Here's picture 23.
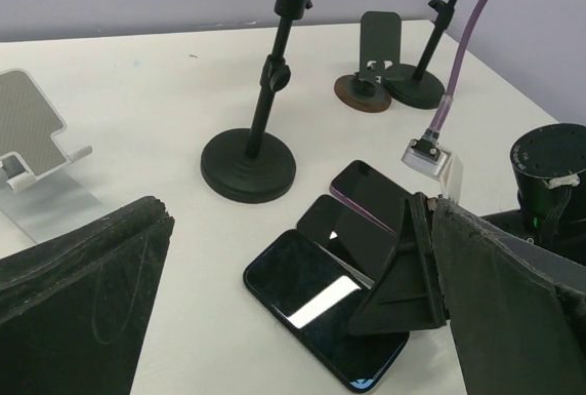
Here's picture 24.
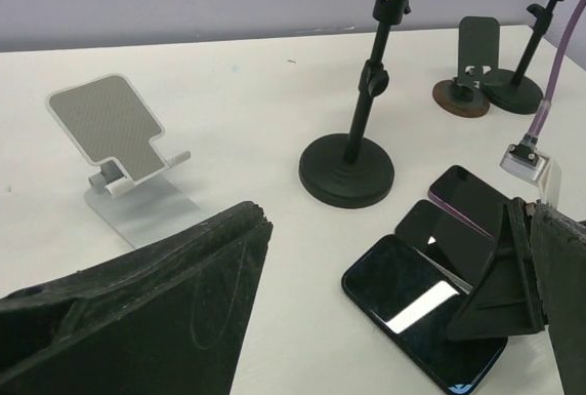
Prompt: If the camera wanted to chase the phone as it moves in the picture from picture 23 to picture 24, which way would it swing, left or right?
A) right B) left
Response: A) right

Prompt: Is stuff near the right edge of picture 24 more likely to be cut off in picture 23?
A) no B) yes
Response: A) no

